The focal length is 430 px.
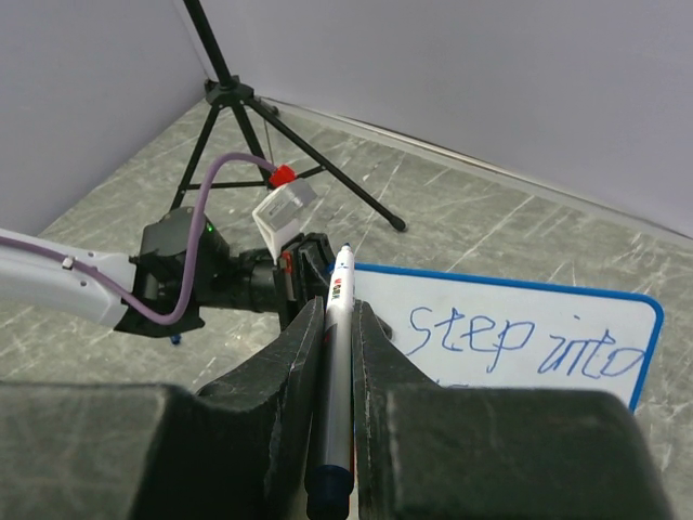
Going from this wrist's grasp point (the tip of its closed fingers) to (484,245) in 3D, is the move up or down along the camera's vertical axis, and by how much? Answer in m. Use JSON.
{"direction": "up", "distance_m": 0.038}

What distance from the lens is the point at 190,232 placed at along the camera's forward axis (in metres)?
0.37

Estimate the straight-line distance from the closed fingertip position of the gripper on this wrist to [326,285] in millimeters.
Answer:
254

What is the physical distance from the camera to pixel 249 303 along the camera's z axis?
0.42 meters

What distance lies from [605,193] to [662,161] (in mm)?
95

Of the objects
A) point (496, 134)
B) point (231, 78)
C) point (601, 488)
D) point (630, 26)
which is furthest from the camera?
point (496, 134)

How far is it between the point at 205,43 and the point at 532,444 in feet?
2.05

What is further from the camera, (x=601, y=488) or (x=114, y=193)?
(x=114, y=193)

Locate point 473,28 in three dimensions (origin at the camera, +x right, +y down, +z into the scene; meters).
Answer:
(0.165, -0.317, 0.584)

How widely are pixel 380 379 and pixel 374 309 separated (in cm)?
33.0

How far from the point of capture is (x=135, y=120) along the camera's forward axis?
37.05 inches

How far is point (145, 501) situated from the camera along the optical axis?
29mm

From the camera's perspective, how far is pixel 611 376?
37.7 centimetres

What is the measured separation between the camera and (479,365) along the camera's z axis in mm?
406

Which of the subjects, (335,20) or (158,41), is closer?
(335,20)

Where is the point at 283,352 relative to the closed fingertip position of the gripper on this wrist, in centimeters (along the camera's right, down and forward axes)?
(-1.1, 0.3, -5.2)

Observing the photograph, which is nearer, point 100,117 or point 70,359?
point 70,359

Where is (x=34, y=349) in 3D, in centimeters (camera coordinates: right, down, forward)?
(-51.3, 14.7, 67.3)

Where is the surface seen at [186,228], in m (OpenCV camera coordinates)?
(-0.150, -0.026, 0.379)

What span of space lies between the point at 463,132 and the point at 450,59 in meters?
0.13

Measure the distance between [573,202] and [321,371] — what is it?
680 mm

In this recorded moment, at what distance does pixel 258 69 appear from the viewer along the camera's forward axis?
942 mm

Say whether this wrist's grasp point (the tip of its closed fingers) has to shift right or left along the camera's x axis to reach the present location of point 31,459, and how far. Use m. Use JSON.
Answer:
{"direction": "left", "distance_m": 0.018}

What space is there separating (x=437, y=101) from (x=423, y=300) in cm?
44.3

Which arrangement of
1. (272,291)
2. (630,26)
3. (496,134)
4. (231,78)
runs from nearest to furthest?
(272,291)
(630,26)
(231,78)
(496,134)

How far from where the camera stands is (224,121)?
3.096ft

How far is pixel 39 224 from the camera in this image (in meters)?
0.86
